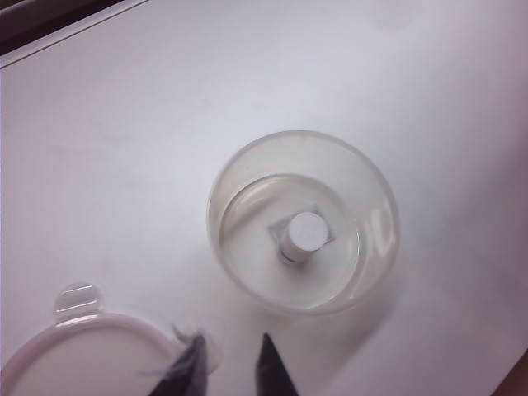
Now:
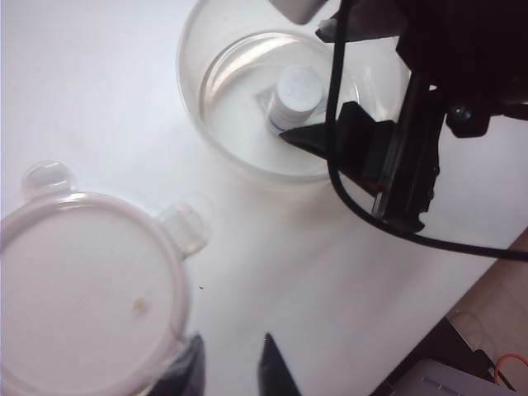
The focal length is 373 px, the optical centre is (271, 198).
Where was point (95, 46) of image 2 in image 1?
[136, 184]
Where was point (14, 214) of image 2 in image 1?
[45, 332]
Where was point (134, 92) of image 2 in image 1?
[165, 223]
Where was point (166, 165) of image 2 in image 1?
[186, 288]
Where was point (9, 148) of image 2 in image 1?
[49, 270]
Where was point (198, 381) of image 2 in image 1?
on the gripper
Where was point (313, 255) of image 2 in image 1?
[318, 383]
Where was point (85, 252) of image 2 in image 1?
[103, 372]
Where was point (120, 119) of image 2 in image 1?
[150, 246]
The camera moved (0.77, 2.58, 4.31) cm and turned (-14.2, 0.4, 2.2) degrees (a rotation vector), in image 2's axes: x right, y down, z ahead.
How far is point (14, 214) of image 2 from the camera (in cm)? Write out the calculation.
Same point in image 1: (45, 332)
Lens distortion: small
With the camera's turn undone = (45, 332) rotated by (14.2, -0.4, -2.2) degrees = (58, 243)
Parallax in x = 58 - 14 = 44 px
Pixels from centre = 58 - 271 = -213 px
Depth = (focal length * move right - pixels from centre * move ahead) / parallax = (373 * 0.77 - (-213) * 4.31) / 44 = (287.21 - (-918.03)) / 44 = 1205.24 / 44 = 27.4 cm
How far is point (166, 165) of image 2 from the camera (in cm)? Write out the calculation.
Same point in image 1: (186, 288)
Lens distortion: small
With the camera's turn undone = (186, 288) rotated by (14.2, -0.4, -2.2) degrees = (187, 197)
Parallax in y = 197 - 165 = 32 px
Pixels from centre = 197 - 198 = -1 px
Depth = (focal length * move down - pixels from centre * move ahead) / parallax = (373 * 2.58 - (-1) * 4.31) / 32 = (962.34 - (-4.31)) / 32 = 966.65 / 32 = 30.2 cm
